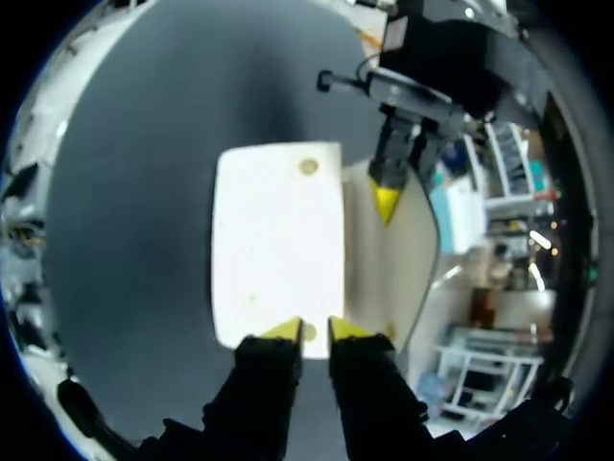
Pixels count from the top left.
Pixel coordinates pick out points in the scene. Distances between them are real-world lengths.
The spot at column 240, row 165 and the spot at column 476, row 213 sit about 1.649 m from each other.
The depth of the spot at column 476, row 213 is 1.205 m.
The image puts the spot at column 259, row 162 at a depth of 0.193 m.
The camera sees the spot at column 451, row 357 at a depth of 2.354 m.
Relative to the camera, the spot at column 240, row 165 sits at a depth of 0.197 m.
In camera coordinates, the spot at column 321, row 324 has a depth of 0.173 m.
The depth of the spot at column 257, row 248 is 0.185 m.
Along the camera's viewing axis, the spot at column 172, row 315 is 0.176 m out.
